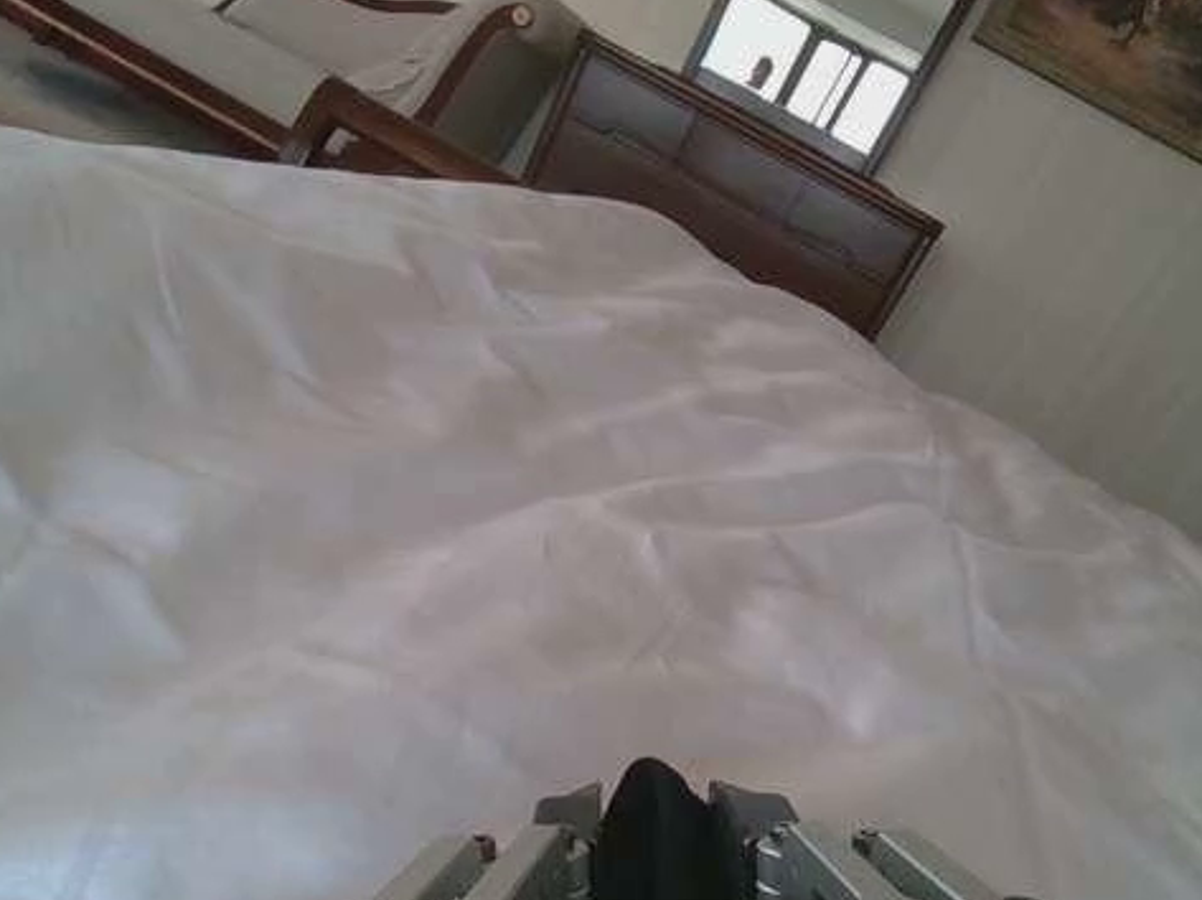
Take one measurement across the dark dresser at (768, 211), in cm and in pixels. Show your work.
True size ≈ 113.2 cm
Edges: (554, 105), (909, 282)
Apparent size = √((909 − 554)² + (282 − 105)²) = 397 px
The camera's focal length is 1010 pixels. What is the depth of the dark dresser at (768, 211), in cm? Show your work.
Distance from the camera = focal length × true size ÷ apparent size = 1010 × 113.2 ÷ 397 = 288.0 cm
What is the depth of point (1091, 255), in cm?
313.7
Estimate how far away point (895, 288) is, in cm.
285.2
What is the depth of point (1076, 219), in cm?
311.0
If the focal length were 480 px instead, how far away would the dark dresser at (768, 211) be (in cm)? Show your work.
Distance from the camera = focal length × true size ÷ apparent size = 480 × 113.2 ÷ 397 = 136.9 cm
